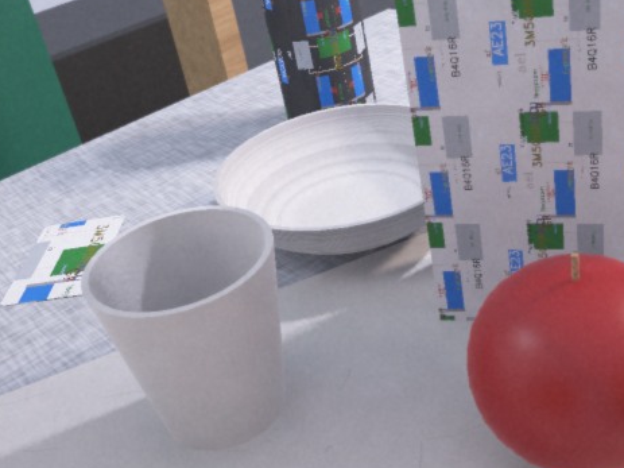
Quick one: the card at 61,260 nearer the lens than point 244,314?
Answer: No.
How far does the bowl at 330,178 sit from point 154,220? Use mm.
Answer: 184 mm.
Could you estimate how far the cup at 208,341 is from the camera? Use mm.
Answer: 322 mm.
How far off is the can at 316,26 from whoever took this picture? Use mm.
Answer: 555 mm.
From the camera, how far is the bowl at 330,178? Use mm.
Answer: 535 mm.
Can you see whether point 396,269 or point 506,344 is farther from the camera?
Answer: Point 396,269.
